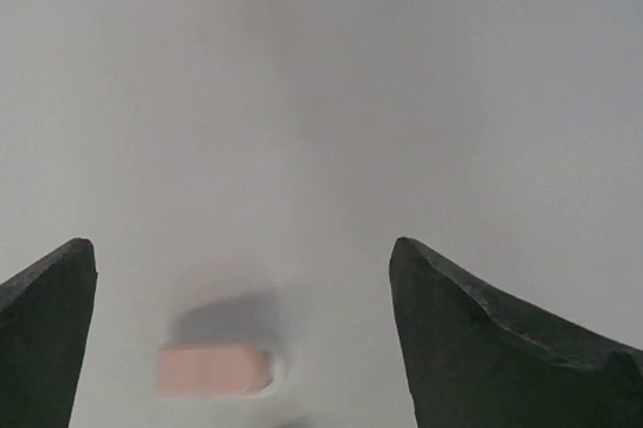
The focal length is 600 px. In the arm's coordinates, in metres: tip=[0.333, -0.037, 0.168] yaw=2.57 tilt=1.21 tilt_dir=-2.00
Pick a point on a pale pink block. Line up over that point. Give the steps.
Pale pink block: pixel (210, 370)
Going straight down, the gripper lands at: (361, 304)
Offset right in the image ≈ -0.067 m
Offset up in the image ≈ -0.031 m
Image right, in the arm's axes = (cos(yaw), sin(yaw)) = (cos(2.57), sin(2.57)) = (-0.841, 0.541)
Image up, in the arm's axes = (-sin(yaw), cos(yaw)) = (-0.541, -0.841)
Move = offset right · image right + offset up · image up = -0.067 · (-0.841, 0.541) + (-0.031) · (-0.541, -0.841) = (0.073, -0.010) m
New position = tip + move = (0.333, -0.037) + (0.073, -0.010) = (0.406, -0.047) m
Length of the move = √(0.073² + (-0.010)²) = 0.074 m
Lined up before the move (within 0.02 m)? 0.074 ≥ 0.02, so no
